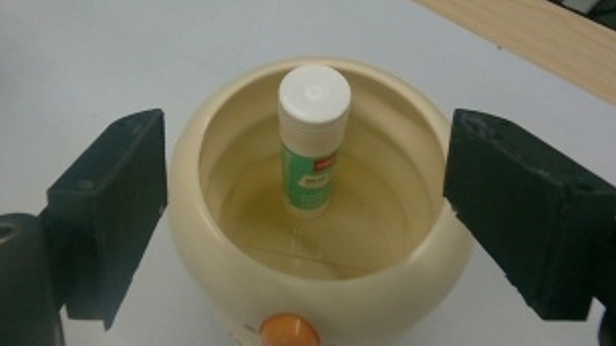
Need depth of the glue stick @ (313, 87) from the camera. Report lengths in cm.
15.3 centimeters
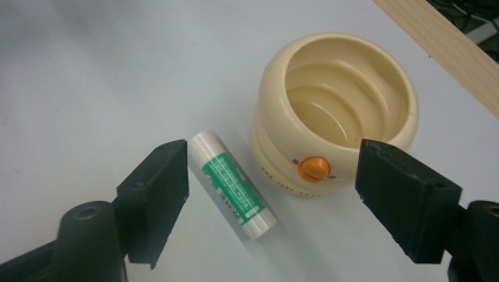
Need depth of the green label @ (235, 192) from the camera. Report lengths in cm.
20.0 centimeters
